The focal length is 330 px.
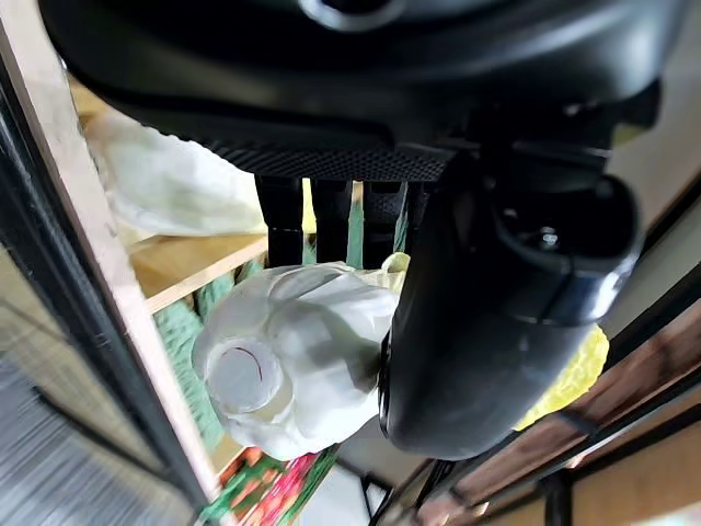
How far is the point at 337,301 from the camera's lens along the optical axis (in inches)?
3.54

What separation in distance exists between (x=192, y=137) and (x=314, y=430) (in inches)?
2.85

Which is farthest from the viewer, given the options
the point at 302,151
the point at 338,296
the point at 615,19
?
the point at 338,296

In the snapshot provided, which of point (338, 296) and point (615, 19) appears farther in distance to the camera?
point (338, 296)

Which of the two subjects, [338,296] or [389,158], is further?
[338,296]

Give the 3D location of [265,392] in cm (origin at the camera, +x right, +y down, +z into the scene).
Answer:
(-2.5, 2.9, 8.3)

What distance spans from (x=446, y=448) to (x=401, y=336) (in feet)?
0.11

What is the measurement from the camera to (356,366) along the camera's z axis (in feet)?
0.27

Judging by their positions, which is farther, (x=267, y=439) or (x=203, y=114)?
(x=267, y=439)

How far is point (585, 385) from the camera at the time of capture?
0.437 ft

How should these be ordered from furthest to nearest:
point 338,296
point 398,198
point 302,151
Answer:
point 398,198 → point 338,296 → point 302,151

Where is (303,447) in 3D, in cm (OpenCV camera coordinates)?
(-1.7, 4.7, 9.0)

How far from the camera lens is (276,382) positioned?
8.3 cm

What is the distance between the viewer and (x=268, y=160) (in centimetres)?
7.9

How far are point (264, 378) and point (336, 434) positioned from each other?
2.5cm

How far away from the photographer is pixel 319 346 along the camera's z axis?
0.272 ft

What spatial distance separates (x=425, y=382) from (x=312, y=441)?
0.135 ft

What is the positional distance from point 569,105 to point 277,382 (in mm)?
80

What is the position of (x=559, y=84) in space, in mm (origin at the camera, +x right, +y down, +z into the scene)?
(25, -25, 43)

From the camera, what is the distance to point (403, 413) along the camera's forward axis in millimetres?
78

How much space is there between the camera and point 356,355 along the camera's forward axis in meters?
0.08

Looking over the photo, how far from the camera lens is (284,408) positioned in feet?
0.28
